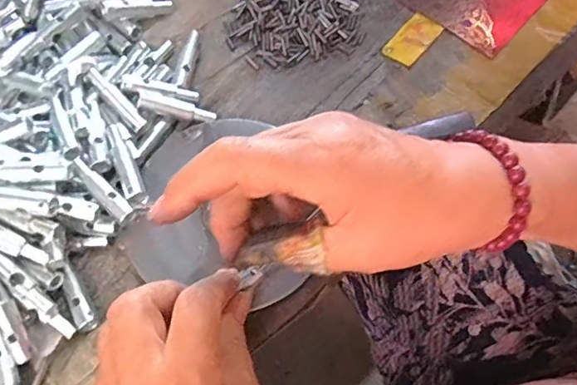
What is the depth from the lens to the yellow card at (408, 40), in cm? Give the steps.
Opposite edges: (430, 20), (393, 61)
True size across the line of sight ≈ 4.0 cm
Size in the image = √((430 − 393)² + (61 − 20)²) = 55 px
Focal length ≈ 510 px
Distance from the camera = focal length × true size ÷ size in the image = 510 × 4.0 ÷ 55 = 37.1 cm
